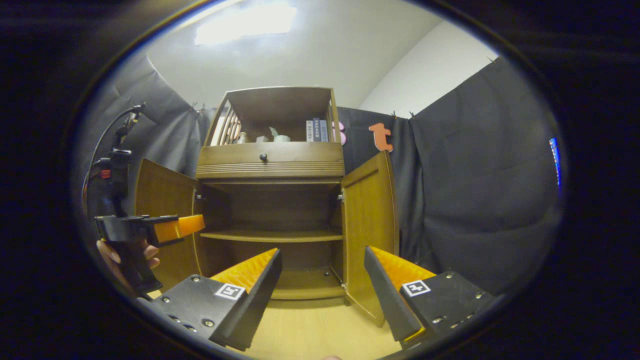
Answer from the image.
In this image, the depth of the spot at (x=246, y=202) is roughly 83 centimeters.
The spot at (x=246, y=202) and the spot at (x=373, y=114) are 124 centimeters apart.
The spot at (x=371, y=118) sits 118 centimeters from the camera.
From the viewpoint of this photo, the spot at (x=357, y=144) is 108 centimeters away.
